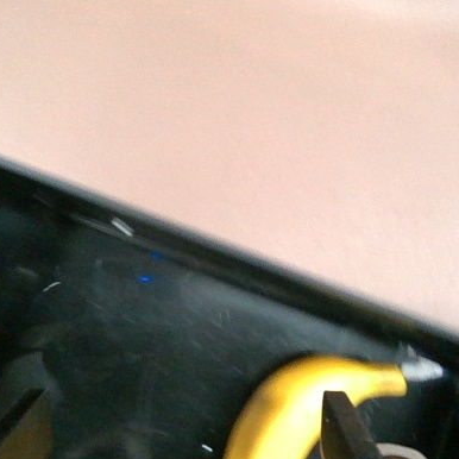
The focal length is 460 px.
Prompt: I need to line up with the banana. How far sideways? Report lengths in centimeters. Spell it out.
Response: right five centimetres

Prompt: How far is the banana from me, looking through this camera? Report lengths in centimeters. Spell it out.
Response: twenty-six centimetres

